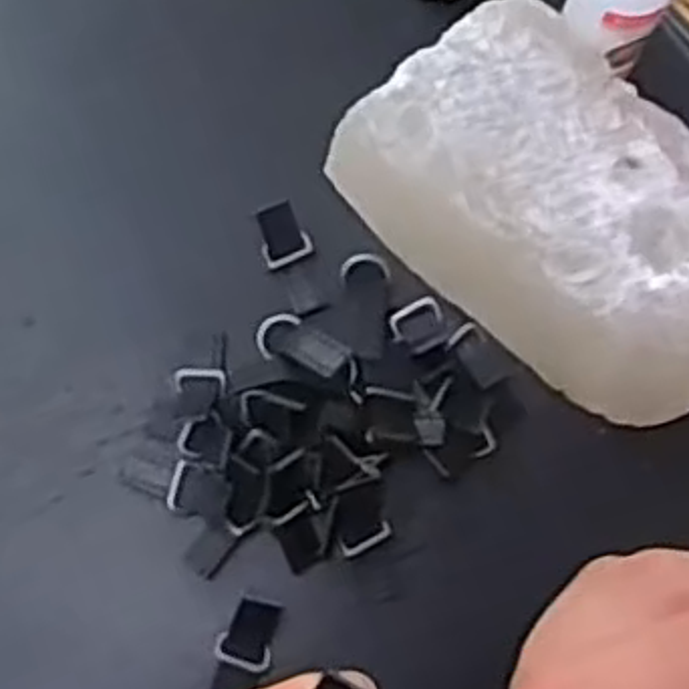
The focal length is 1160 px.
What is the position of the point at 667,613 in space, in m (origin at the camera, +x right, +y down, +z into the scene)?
(0.054, 0.045, 0.204)

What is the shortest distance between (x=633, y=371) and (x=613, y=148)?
5.5cm

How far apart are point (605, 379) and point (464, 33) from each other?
0.095 metres

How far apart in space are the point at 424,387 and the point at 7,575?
11.7 cm

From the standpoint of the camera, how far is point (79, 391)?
31.4cm

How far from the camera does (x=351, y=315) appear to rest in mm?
308

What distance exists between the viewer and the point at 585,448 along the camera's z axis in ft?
1.024

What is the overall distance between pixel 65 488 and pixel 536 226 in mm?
139

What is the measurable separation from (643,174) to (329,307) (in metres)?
0.086

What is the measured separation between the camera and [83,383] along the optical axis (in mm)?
315

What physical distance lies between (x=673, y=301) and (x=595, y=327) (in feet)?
0.062

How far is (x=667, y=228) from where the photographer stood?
29.0cm

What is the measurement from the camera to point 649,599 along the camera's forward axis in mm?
208

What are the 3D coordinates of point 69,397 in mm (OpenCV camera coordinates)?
(-75, 15, 313)

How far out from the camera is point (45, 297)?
1.055 feet

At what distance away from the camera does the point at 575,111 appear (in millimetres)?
295

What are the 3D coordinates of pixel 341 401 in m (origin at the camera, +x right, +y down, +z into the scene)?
(-0.001, 0.014, 0.298)

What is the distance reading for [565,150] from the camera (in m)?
0.293
